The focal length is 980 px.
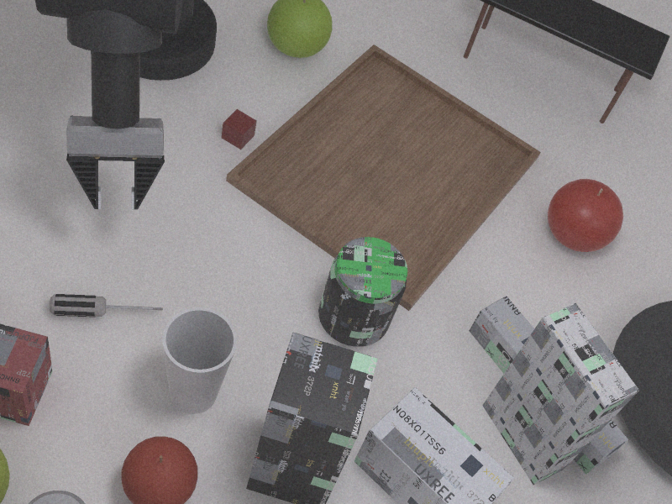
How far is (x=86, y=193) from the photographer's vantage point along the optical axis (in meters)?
0.94

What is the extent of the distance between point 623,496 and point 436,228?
352mm

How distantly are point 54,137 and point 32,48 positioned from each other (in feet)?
0.46

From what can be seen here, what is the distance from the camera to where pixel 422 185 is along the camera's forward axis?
3.794ft

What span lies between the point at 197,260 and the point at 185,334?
150 millimetres

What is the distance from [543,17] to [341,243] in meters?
0.39

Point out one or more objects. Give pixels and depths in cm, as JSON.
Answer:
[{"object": "box", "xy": [558, 393], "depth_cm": 87.8}]

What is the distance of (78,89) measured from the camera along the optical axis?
1.15 m

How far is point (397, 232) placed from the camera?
1111 mm

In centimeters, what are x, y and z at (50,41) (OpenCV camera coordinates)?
(-34.4, -25.4, 118.5)

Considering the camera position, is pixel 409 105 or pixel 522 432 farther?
pixel 409 105

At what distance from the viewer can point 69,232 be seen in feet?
3.41

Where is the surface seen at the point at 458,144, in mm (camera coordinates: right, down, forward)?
(150, -132, 1203)

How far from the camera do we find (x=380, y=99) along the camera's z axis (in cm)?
122.3

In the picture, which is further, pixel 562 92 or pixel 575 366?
pixel 562 92

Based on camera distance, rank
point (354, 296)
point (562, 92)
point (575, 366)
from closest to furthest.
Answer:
point (575, 366)
point (354, 296)
point (562, 92)

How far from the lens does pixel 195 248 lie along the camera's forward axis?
3.463ft

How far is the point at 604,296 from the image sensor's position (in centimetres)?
111.4
